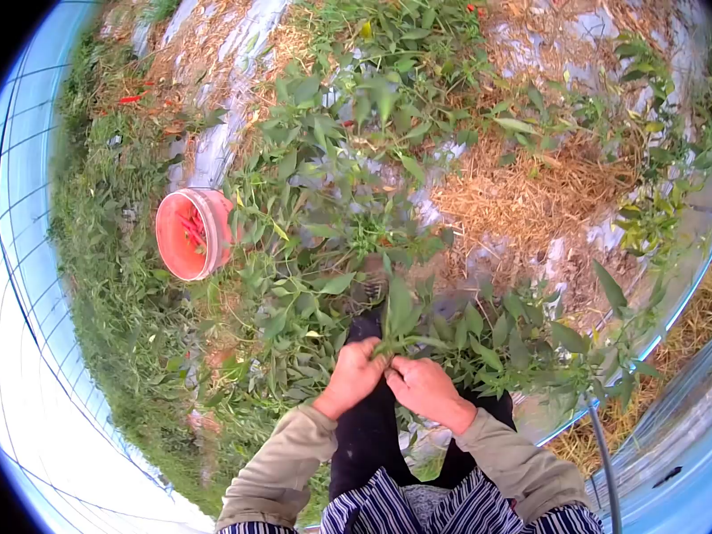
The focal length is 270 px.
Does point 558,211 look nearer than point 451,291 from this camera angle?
Yes

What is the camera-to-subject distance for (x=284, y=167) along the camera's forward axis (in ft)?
1.94

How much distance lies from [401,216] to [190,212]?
74.9 centimetres

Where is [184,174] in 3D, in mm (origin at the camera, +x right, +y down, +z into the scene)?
(-823, -439, 1057)

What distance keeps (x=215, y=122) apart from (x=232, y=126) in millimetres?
78

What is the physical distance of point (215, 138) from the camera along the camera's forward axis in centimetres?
89.8

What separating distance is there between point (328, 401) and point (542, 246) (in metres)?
0.79

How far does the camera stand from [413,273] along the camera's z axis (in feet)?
2.81

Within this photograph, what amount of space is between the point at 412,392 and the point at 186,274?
84.8 cm

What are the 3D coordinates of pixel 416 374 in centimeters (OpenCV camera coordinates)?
(7.5, 13.5, 31.9)

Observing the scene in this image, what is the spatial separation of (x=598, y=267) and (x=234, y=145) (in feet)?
3.75

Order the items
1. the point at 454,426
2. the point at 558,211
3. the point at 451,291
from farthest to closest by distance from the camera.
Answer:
1. the point at 451,291
2. the point at 558,211
3. the point at 454,426

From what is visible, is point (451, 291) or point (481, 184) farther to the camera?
point (451, 291)

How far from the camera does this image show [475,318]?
0.55 metres

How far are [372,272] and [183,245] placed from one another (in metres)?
0.70

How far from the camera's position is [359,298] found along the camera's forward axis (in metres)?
0.85

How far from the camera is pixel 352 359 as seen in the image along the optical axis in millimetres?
345

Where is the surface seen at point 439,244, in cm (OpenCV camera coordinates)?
(25.5, -7.0, 80.9)

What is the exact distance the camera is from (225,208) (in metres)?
0.79

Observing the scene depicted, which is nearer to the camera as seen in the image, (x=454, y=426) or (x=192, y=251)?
(x=454, y=426)

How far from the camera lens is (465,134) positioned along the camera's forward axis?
592 mm

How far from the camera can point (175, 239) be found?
84.0 centimetres

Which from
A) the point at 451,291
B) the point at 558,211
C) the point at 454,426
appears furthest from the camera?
the point at 451,291
